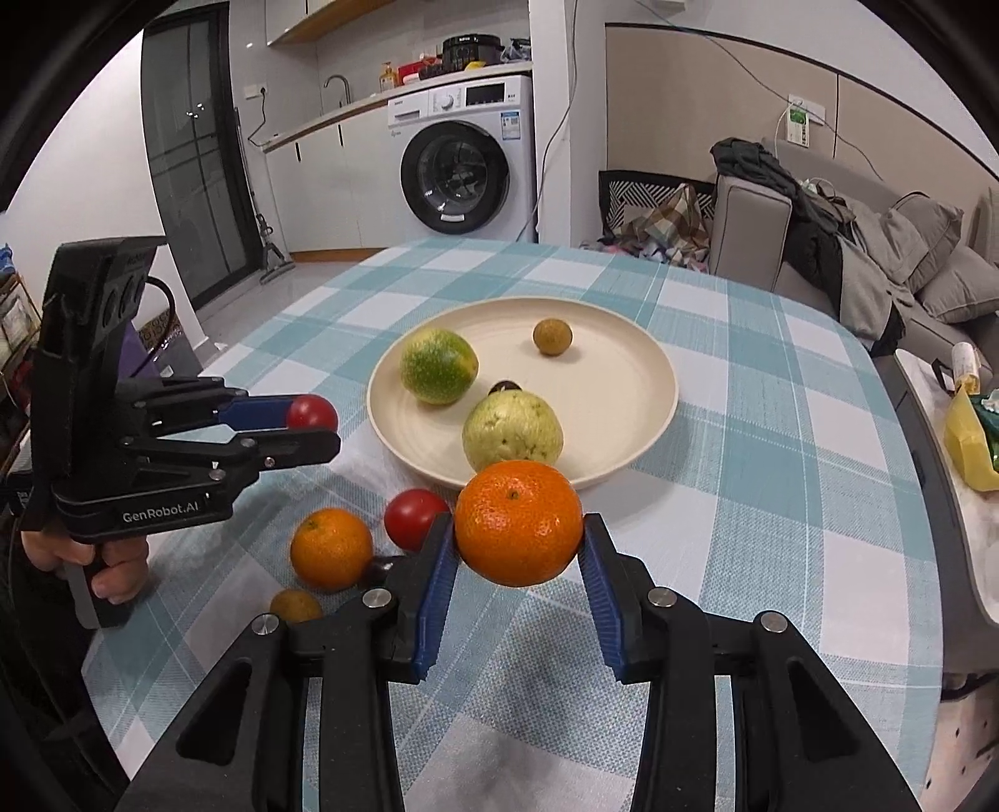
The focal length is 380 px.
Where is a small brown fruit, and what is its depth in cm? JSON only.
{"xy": [553, 336], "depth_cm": 27.0}
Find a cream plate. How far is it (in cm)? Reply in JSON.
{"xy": [612, 393], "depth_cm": 25.2}
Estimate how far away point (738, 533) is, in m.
0.173
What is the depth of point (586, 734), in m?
0.114
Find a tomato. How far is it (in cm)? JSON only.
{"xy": [411, 514], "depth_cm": 16.4}
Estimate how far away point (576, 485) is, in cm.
17.1
